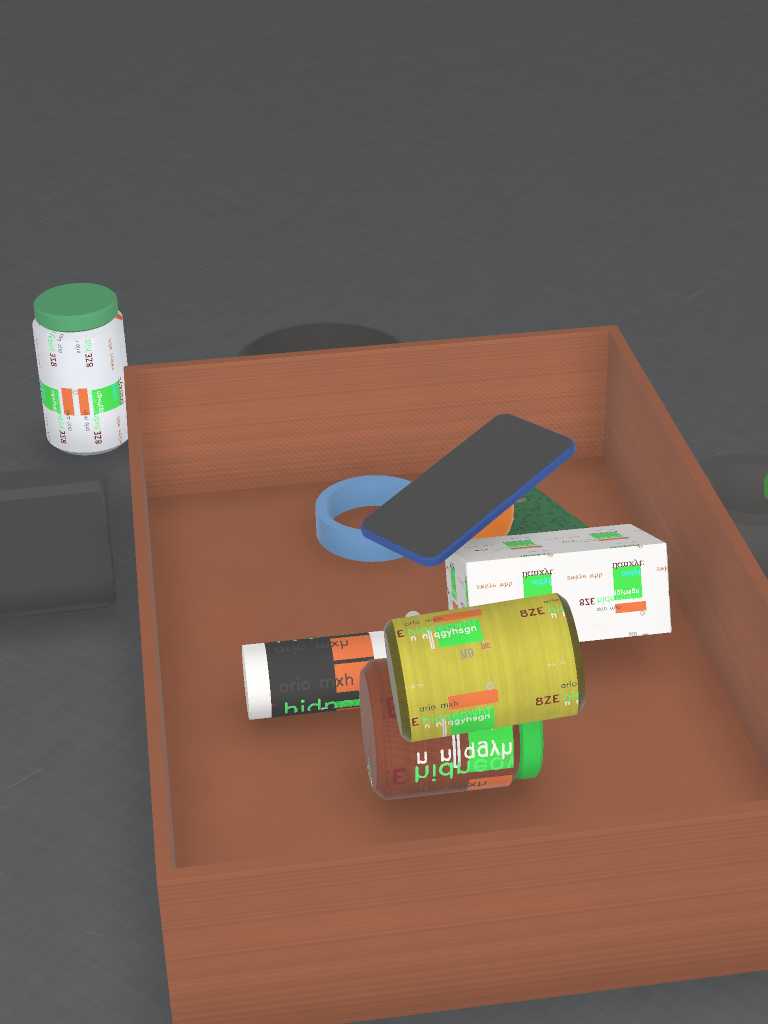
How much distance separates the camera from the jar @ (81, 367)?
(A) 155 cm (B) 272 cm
A
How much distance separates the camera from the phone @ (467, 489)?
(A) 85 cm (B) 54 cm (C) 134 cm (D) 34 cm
C
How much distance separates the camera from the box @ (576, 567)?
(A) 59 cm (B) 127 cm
B
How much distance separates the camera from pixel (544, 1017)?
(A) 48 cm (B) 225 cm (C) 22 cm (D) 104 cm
D
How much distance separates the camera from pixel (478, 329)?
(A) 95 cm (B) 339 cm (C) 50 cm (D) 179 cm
D
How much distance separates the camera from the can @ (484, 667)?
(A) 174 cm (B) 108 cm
B
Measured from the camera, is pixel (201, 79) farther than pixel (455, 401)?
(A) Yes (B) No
A
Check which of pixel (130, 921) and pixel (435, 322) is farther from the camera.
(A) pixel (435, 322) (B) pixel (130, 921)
A
